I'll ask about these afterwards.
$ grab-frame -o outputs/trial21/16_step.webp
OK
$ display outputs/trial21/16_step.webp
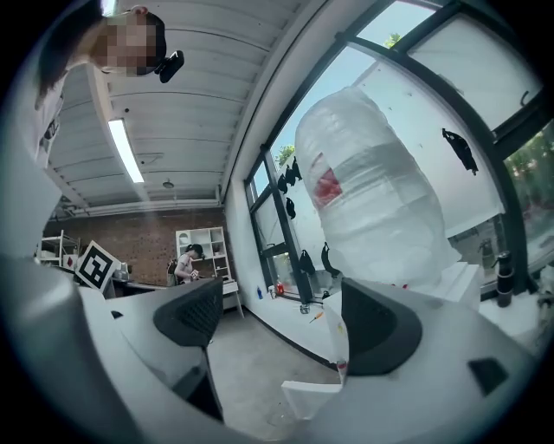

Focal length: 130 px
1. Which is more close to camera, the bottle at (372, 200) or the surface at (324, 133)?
bottle at (372, 200)
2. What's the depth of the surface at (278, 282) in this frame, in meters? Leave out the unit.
1.99
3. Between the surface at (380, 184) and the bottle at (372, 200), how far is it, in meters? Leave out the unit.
0.03
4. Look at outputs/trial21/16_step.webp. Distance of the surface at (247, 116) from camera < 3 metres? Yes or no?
Yes.
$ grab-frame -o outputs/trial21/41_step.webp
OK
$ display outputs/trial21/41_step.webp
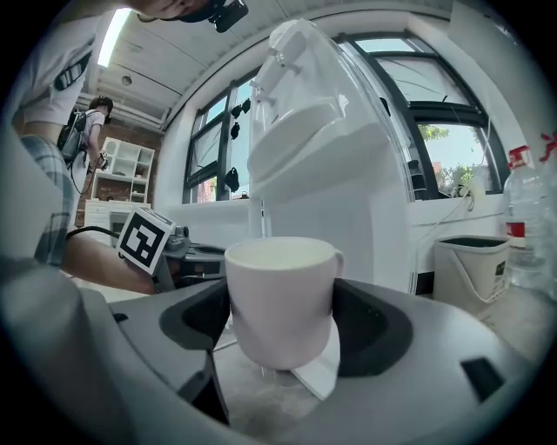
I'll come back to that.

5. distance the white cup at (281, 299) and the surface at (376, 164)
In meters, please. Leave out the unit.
0.16
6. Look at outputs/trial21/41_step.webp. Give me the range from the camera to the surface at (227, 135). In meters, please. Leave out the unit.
1.38
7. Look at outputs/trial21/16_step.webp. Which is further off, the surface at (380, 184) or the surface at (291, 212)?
surface at (291, 212)
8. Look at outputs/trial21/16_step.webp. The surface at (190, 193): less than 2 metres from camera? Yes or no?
No.
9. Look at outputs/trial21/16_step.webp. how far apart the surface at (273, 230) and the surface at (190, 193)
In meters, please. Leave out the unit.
2.64
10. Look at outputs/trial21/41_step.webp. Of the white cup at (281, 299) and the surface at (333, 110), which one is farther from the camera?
surface at (333, 110)
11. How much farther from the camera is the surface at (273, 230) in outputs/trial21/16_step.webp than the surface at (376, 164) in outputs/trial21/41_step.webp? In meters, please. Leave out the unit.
1.70
